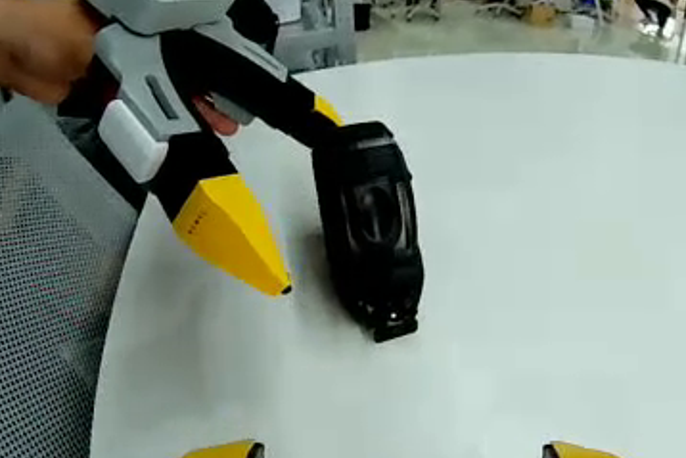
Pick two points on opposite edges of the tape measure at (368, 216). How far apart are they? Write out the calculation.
Real size ≈ 11.3 cm
Opposite edges: (355, 125), (387, 339)
Size in pixels = sqrt((387 - 355)^2 + (339 - 125)^2) = 216 px
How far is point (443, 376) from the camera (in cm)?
19.4
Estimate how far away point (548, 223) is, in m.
0.278
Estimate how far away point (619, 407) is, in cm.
17.3
